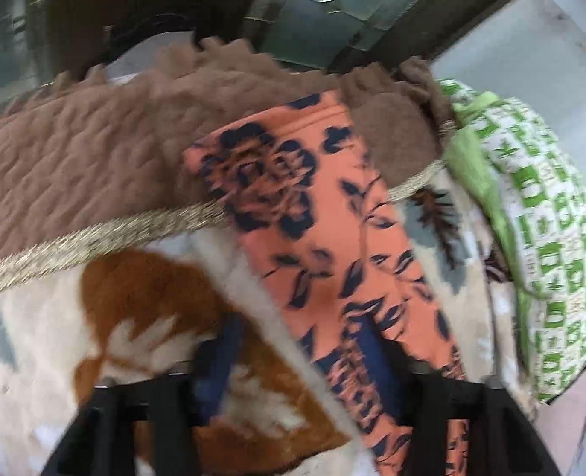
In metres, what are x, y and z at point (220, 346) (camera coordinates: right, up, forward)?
(-0.025, -0.037, 0.083)

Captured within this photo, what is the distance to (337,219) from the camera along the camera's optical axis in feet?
0.502

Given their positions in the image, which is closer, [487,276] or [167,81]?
[167,81]

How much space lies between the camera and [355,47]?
1.838 feet

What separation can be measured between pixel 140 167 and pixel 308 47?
2.094ft

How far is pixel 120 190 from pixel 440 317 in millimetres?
236

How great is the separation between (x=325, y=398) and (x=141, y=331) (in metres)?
0.097

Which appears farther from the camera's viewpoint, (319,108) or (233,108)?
(319,108)

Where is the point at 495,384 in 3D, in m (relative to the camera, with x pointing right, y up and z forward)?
(0.068, -0.048, 0.057)

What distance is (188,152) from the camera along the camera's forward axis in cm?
11.6

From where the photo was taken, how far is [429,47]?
56.0cm

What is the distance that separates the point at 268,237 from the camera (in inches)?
5.00

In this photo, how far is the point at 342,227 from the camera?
15.4 centimetres

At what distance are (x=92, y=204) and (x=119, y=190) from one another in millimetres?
14

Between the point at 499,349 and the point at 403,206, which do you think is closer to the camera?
the point at 403,206

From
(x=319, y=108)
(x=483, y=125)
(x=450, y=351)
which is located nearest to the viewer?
(x=319, y=108)

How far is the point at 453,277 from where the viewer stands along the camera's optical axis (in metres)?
0.218

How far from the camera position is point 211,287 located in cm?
10.8

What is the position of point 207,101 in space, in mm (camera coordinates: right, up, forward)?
(-47, 76, 125)

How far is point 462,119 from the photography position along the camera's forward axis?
0.756 feet

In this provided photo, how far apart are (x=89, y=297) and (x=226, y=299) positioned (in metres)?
0.062

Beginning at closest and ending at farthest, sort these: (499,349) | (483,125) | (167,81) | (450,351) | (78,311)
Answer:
(78,311) → (167,81) → (450,351) → (483,125) → (499,349)

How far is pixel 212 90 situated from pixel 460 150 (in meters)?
0.264
